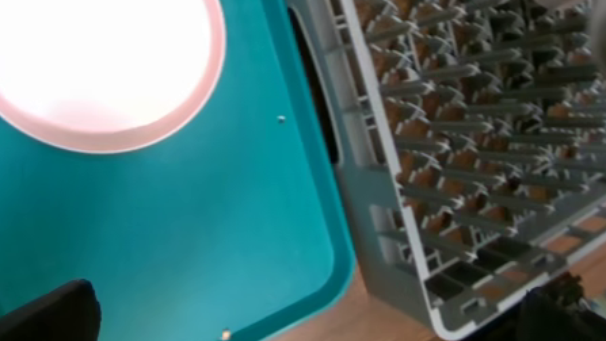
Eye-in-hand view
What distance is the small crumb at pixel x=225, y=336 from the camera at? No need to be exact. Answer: ~41 cm.
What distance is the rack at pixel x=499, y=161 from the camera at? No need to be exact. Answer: ~47 cm.
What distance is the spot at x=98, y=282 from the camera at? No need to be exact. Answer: ~36 cm.
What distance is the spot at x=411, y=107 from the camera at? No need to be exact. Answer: ~43 cm.
